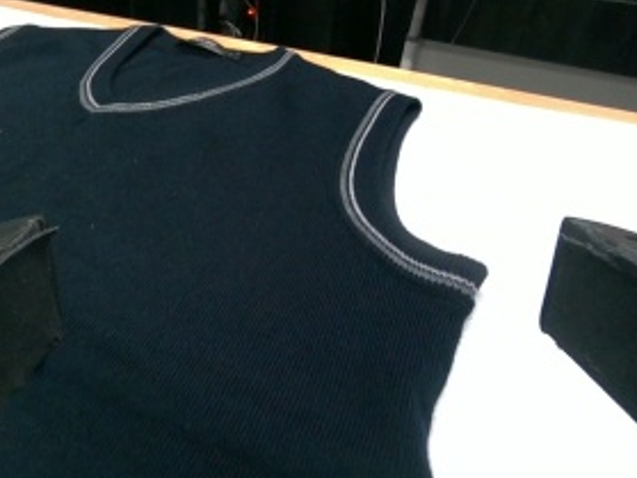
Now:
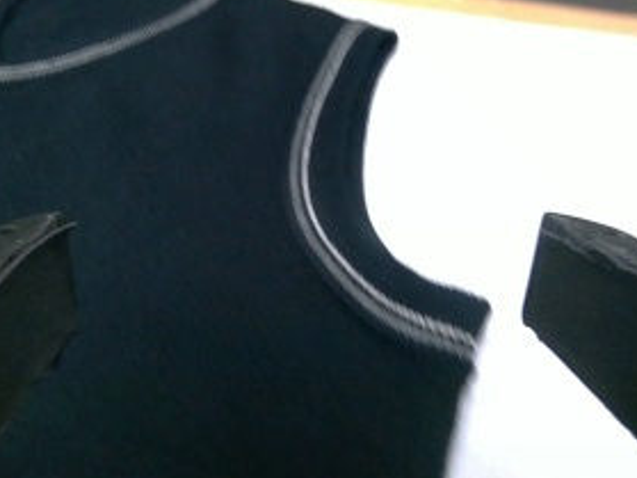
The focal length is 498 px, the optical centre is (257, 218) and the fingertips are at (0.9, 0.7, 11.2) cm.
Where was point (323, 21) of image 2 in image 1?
[363, 89]
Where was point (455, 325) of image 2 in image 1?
[463, 277]
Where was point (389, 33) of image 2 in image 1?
[414, 99]
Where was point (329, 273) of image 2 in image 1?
[370, 243]
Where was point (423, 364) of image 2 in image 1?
[436, 297]
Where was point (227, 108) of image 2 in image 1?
[290, 141]
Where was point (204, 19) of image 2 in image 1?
[270, 82]
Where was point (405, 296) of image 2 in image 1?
[424, 257]
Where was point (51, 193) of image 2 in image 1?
[162, 185]
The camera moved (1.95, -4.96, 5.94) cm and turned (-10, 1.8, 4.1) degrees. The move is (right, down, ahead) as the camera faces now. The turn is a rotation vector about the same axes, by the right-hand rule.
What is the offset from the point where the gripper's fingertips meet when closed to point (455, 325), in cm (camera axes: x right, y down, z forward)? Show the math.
Same point in image 1: (463, 277)
Lens distortion: small
With the camera's turn undone = (463, 277) rotated by (10, -1.8, -4.1) degrees = (445, 176)
Disparity in y = 176 - 325 = -149 px
Pixels from centre = 176 - 218 = -42 px
Depth = (focal length × move down - pixels from centre × move ahead) / disparity = (498 × (-4.96) - (-42) × 5.94) / (-149) = (-2470.08 - (-249.48)) / (-149) = -2220.6 / (-149) = 14.9 cm
Right of the camera = (x - centre x) × depth / focal length = (455 - 257) × 14.9 / 498 = 5.9 cm
Down from the camera = (y - centre y) × depth / focal length = (325 - 218) × 14.9 / 498 = 3.2 cm
Offset = (right, down, depth) - fingertips = (5.9, 3.2, 14.9) - (0.9, 0.7, 11.2) = (5.0, 2.5, 3.7) cm
If I closed now, would that point be between the fingertips? no
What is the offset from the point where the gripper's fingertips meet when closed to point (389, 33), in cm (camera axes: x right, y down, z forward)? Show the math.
Same point in image 1: (414, 99)
Lens distortion: small
With the camera's turn undone = (414, 99) rotated by (10, -1.8, -4.1) degrees = (393, -7)
Disparity in y = -7 - 33 = -40 px
Pixels from centre = -7 - 218 = -225 px
Depth = (focal length × move down - pixels from centre × move ahead) / disparity = (498 × (-4.96) - (-225) × 5.94) / (-40) = (-2470.08 - (-1336.5)) / (-40) = -1133.58 / (-40) = 28.3 cm
Right of the camera = (x - centre x) × depth / focal length = (389 - 257) × 28.3 / 498 = 7.5 cm
Down from the camera = (y - centre y) × depth / focal length = (33 - 218) × 28.3 / 498 = -10.5 cm
Offset = (right, down, depth) - fingertips = (7.5, -10.5, 28.3) - (0.9, 0.7, 11.2) = (6.6, -11.2, 17.1) cm
If I closed now, would that point be between the fingertips? no
